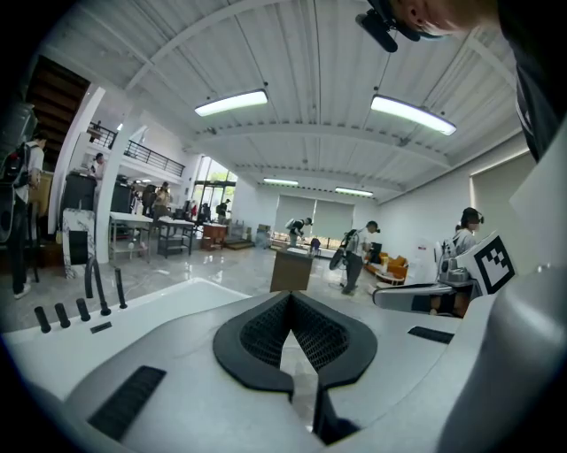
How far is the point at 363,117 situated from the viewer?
5.144 feet

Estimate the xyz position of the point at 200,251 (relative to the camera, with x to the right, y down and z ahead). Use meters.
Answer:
(-2.341, 0.710, 3.141)

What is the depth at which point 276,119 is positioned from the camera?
6.646ft

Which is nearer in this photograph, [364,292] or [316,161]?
[364,292]

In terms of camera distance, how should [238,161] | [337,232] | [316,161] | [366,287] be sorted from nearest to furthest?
[366,287] → [316,161] → [238,161] → [337,232]

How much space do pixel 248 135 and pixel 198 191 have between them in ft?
13.941

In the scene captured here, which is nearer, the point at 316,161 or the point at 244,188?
the point at 316,161

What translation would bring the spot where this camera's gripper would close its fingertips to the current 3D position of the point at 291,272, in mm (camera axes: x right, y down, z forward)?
(27, 549, 1511)

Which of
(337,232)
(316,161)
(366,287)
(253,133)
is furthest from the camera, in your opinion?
(337,232)

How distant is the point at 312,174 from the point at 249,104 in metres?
2.765

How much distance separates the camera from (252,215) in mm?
5250

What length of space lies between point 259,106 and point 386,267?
396.5 cm

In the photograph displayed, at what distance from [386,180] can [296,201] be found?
10.406 feet

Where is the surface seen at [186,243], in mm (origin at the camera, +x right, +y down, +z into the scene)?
(-2656, 487, 2961)

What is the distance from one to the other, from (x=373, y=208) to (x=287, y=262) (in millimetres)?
4775

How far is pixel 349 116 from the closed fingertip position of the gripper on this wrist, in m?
2.500

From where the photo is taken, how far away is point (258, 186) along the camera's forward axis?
5.255 metres

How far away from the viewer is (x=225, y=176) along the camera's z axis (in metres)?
4.964

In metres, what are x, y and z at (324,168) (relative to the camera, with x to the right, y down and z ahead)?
(1.022, -1.629, 3.619)

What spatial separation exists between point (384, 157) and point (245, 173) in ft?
14.426

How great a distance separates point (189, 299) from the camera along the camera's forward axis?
70.0 cm

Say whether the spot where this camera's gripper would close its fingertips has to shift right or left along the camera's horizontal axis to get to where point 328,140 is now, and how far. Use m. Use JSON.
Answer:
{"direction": "right", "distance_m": 0.775}

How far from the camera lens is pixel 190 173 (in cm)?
503.6

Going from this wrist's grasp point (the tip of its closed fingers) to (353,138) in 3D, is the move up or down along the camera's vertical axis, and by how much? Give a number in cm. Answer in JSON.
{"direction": "up", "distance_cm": 149.2}

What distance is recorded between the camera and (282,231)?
16.973 feet

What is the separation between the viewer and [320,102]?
1503 millimetres

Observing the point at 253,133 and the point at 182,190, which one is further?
the point at 182,190
